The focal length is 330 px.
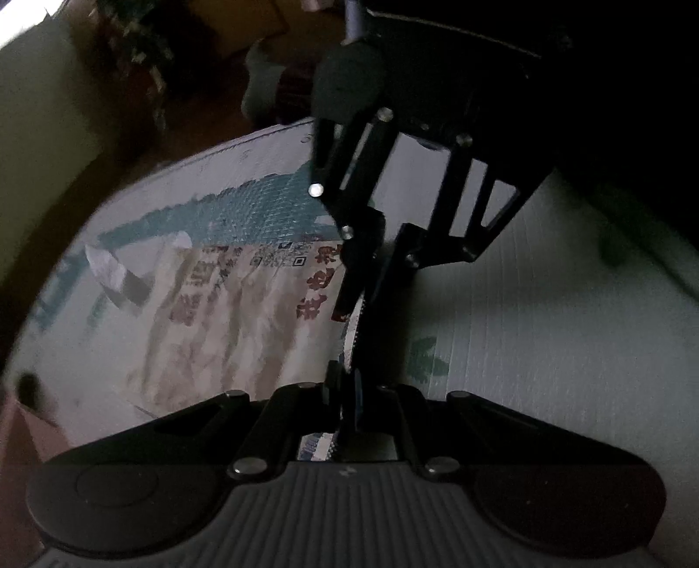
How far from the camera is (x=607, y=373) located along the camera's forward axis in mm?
122

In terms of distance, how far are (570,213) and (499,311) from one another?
99mm

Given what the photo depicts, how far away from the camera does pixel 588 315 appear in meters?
0.143

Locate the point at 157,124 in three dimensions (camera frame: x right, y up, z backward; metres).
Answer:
(-0.771, 0.684, -1.047)

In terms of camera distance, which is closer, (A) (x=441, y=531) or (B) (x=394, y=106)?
(A) (x=441, y=531)

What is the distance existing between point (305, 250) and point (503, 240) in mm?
145

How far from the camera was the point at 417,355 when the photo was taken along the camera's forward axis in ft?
0.560

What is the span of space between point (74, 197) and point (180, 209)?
129.4cm

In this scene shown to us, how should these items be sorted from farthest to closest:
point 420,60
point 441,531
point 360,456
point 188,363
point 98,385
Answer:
point 98,385
point 188,363
point 360,456
point 420,60
point 441,531

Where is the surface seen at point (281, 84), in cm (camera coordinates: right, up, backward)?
(-9.9, 32.0, -42.4)

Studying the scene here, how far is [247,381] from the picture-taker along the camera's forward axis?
0.197 metres

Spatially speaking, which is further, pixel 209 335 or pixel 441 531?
pixel 209 335

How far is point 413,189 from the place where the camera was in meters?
0.250

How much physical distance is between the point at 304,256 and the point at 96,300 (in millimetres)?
349

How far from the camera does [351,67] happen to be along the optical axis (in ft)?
0.433

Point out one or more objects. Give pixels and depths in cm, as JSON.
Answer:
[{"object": "pale mat", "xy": [545, 327], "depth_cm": 15.1}, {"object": "shopping bag", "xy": [227, 284], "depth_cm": 25.7}, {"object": "plant", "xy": [136, 48], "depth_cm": 75.9}]

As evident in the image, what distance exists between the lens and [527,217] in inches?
7.72

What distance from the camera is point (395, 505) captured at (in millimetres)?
46
